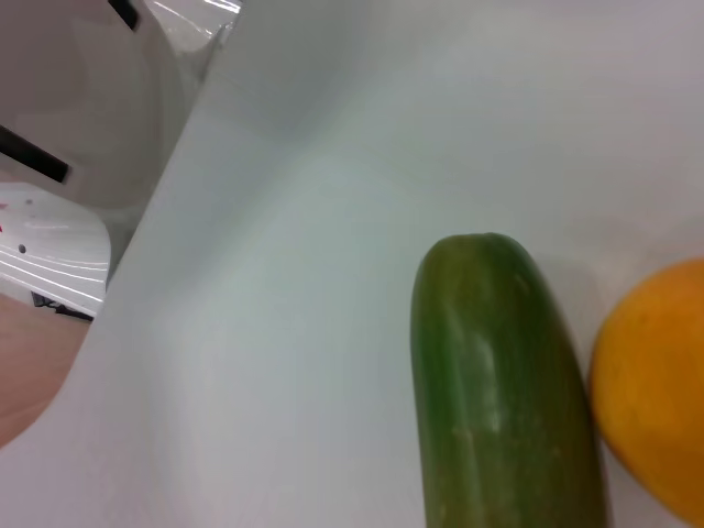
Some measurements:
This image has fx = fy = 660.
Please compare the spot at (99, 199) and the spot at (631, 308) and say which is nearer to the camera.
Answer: the spot at (631, 308)
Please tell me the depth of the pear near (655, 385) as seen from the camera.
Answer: 16.2 cm
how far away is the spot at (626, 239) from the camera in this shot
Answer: 20.9 cm
